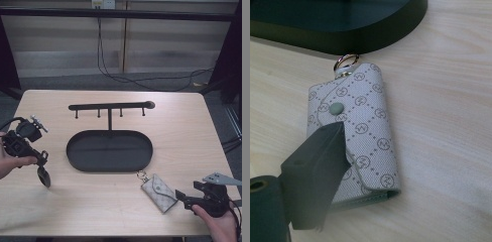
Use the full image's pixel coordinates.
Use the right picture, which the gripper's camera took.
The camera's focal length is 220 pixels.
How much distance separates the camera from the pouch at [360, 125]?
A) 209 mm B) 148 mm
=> B)
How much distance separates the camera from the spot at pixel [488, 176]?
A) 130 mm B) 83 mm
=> A)
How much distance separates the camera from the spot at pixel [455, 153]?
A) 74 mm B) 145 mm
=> B)
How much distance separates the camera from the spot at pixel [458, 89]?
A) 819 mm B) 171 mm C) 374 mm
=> B)
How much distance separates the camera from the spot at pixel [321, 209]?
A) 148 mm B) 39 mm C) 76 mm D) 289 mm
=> C)
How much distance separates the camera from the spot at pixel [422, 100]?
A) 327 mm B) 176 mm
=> B)
